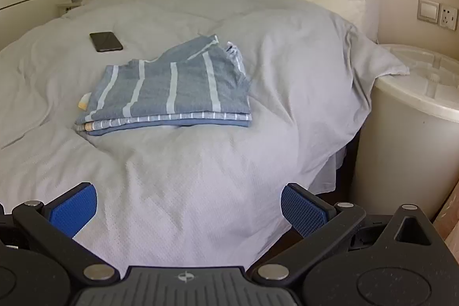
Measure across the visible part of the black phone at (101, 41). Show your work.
Physical span ≈ 8.1 cm
Opposite edges: (92, 43), (119, 40)
Apparent span = sqrt((119 - 92)^2 + (43 - 40)^2) = 27 px
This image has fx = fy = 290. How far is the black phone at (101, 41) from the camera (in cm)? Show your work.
Distance from the camera = focal length * physical span / apparent span = 290 * 8.1 / 27 = 87.0 cm
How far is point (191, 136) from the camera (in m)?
0.47
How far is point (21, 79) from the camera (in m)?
0.83
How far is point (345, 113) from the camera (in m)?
0.64
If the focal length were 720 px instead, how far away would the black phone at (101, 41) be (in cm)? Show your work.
Distance from the camera = focal length * physical span / apparent span = 720 * 8.1 / 27 = 216.0 cm
